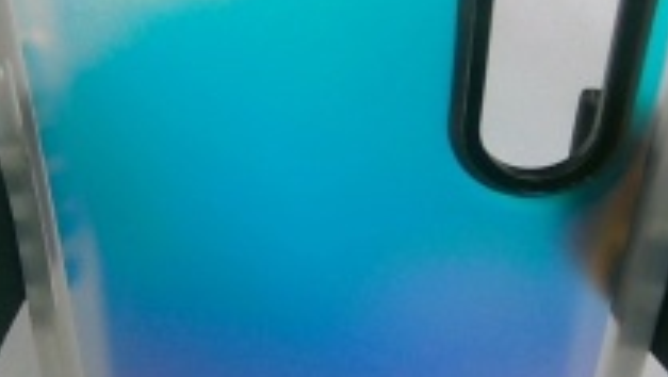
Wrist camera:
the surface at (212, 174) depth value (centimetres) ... 7.4
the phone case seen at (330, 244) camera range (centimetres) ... 7.8
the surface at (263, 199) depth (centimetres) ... 7.6
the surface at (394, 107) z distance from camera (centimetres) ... 7.3
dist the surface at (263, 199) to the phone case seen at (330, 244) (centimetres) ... 0.9
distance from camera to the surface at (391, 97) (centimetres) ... 7.3
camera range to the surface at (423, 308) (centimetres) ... 8.2
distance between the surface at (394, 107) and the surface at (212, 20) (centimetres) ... 2.1
